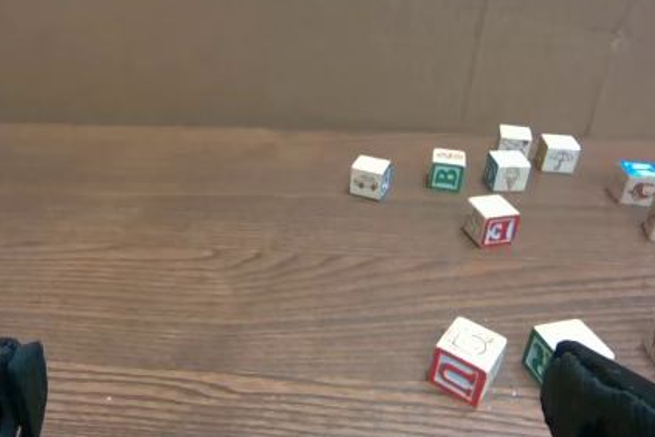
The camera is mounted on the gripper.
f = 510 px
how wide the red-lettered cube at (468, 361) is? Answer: Best guess: 35 millimetres.
